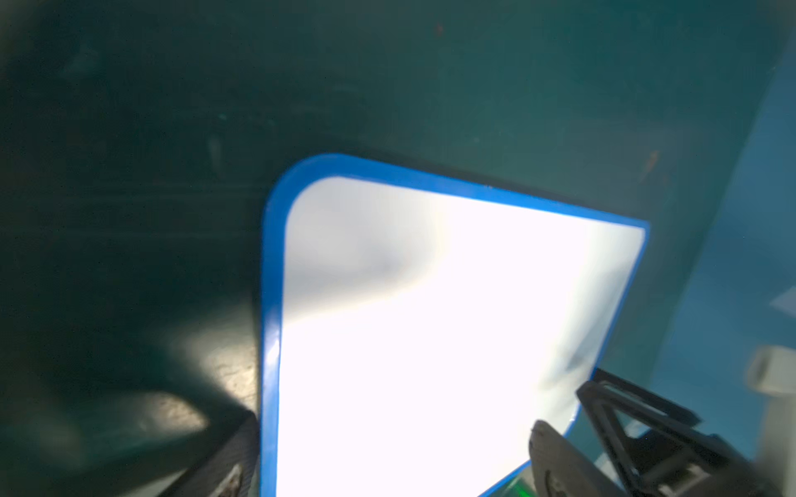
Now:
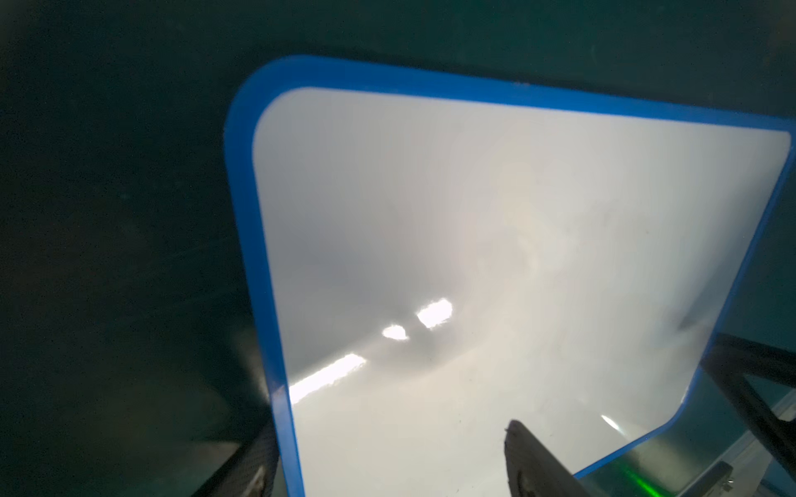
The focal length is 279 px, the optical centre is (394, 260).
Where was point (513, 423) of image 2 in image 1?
moved
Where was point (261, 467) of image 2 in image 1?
on the gripper
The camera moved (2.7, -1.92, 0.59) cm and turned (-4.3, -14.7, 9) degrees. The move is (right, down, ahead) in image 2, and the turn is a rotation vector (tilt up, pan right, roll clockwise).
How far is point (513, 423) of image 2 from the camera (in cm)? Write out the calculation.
Match in image 1: it moved, so can't triangulate
Depth ≈ 8.9 cm
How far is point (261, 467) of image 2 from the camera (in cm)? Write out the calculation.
Match in image 1: it moves with the camera, so can't triangulate
Depth ≈ 7.6 cm
